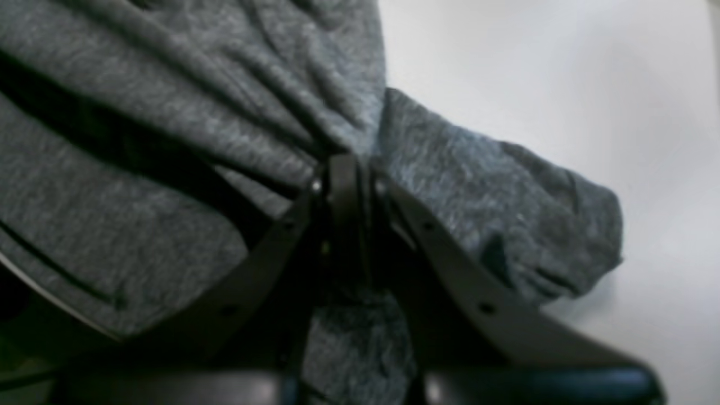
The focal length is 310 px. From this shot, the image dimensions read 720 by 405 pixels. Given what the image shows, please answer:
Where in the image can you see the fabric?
(237,112)

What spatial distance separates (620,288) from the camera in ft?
0.517

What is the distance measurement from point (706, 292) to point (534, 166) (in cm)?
12.2

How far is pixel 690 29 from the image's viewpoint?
205 millimetres

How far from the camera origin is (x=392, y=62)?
17.6 centimetres

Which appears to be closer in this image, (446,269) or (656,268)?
(446,269)

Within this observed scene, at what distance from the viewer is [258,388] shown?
37 millimetres

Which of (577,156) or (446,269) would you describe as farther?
(577,156)

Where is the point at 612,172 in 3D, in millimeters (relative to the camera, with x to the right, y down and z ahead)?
(142, -17, 173)

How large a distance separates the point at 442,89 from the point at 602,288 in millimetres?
134

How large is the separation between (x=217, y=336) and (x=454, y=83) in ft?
0.571

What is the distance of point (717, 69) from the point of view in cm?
19.9

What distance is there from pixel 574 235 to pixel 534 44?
0.123 m

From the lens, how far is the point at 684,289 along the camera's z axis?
161 millimetres

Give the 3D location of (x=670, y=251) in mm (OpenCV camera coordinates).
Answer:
(168, 26, 165)

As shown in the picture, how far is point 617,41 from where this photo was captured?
7.72 inches

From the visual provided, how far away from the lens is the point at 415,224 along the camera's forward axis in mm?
85
